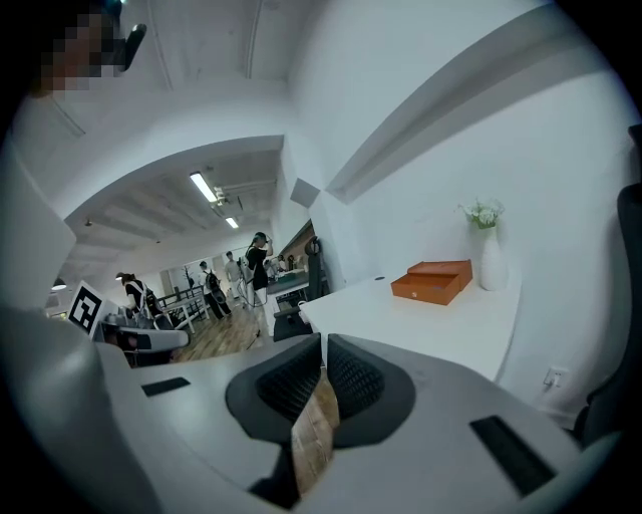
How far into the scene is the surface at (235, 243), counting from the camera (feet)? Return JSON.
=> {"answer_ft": 15.7}
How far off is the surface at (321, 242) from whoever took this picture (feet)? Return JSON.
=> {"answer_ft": 4.8}
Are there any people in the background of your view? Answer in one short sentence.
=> Yes, there are several people in the background.
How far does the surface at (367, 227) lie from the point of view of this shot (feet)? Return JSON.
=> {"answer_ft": 3.6}
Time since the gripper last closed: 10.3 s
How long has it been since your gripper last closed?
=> 10.3 s
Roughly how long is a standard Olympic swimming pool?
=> 50 metres
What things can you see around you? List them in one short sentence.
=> I can see a white table, an orange-brown box, a white vase with flowers, a wall outlet, ceiling lights and several people in the background.
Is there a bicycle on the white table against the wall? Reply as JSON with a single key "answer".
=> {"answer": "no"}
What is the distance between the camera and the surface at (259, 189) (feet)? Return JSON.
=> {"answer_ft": 11.8}
